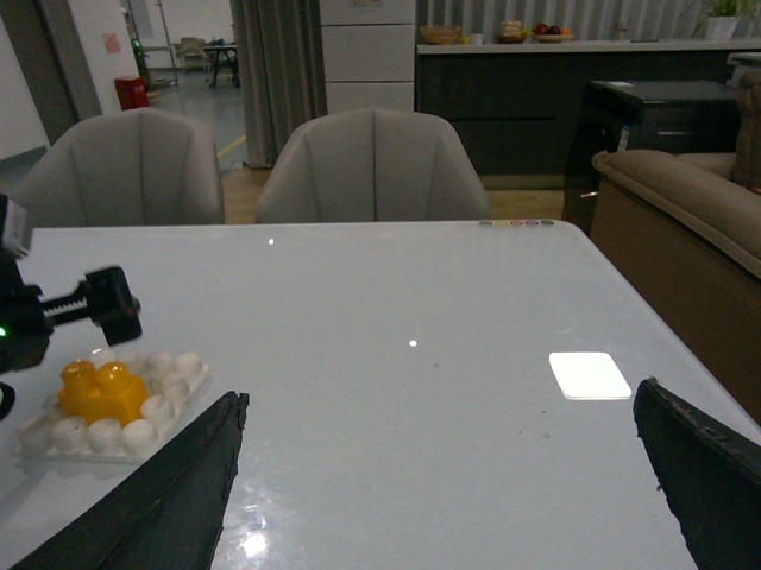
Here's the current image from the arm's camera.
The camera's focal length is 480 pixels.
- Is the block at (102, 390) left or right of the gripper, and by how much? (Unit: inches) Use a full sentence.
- Measured left/right from the fingertips, the block at (102, 390) sits 9.9 inches to the left.
